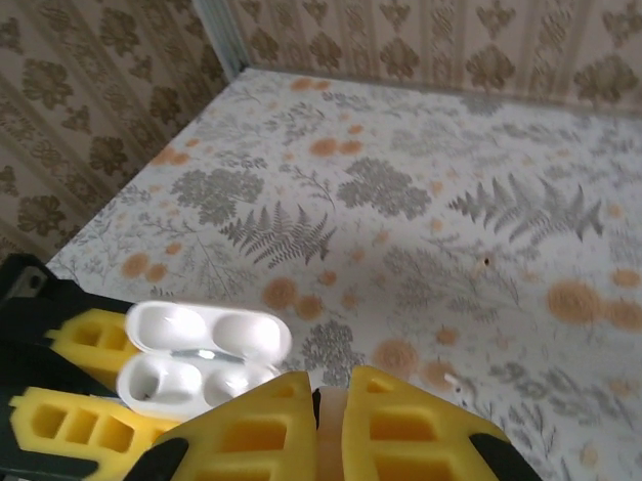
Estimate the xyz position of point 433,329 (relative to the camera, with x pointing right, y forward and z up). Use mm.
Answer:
(108, 383, -85)

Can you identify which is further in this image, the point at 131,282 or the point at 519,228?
the point at 131,282

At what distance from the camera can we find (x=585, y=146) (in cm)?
47.0

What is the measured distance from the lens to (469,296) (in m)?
0.395

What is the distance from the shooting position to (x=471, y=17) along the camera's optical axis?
0.525 metres

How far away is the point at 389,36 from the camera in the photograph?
0.611m

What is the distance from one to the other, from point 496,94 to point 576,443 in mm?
467

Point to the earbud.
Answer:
(331, 428)

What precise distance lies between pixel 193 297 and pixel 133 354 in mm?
328

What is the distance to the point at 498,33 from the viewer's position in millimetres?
522

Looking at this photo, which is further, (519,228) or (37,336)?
(519,228)

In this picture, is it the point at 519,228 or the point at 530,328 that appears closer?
the point at 530,328

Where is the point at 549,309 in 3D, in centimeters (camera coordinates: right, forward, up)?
(21.2, 36.8, -6.4)

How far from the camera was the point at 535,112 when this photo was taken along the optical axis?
523 millimetres

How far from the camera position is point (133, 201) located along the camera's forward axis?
0.612 metres

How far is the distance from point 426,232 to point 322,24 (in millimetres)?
428

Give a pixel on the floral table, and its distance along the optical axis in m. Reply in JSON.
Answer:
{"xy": [401, 178], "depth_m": 0.508}

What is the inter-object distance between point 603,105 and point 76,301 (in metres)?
0.624

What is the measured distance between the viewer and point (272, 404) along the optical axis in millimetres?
74

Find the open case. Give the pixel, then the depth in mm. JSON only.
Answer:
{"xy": [202, 361], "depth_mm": 147}
